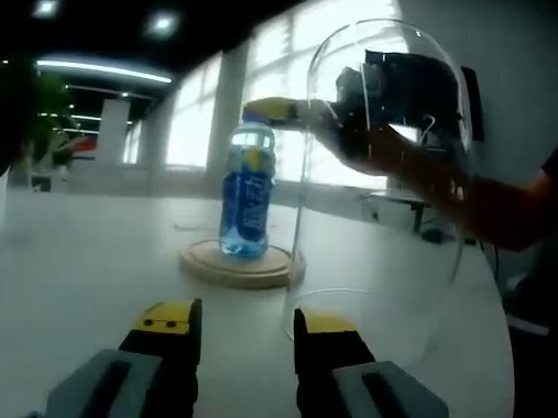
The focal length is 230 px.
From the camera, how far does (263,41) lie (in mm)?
2161

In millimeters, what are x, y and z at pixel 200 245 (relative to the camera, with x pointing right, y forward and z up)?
(-118, 338, -56)

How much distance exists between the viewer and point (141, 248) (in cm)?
33.1

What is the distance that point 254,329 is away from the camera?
180mm

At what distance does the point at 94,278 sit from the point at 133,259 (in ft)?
0.284

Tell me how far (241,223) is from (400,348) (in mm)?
238

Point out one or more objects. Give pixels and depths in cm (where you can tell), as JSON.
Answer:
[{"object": "bottle", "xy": [248, 188], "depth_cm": 29.7}, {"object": "glass cover", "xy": [384, 185]}, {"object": "table", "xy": [65, 278], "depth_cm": 16.7}]

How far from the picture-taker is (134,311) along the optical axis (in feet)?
0.535

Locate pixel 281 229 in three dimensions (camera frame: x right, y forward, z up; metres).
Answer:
(0.007, 0.671, -0.058)

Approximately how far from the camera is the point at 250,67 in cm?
231.2

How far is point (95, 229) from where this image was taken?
370 millimetres

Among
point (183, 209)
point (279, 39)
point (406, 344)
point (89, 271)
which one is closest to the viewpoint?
point (406, 344)

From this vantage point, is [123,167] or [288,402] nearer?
[288,402]

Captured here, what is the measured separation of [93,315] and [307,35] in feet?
7.831

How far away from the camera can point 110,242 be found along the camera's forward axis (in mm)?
319

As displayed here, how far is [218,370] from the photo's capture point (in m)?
0.123

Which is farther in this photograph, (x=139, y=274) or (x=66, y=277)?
(x=139, y=274)

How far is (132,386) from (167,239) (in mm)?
405
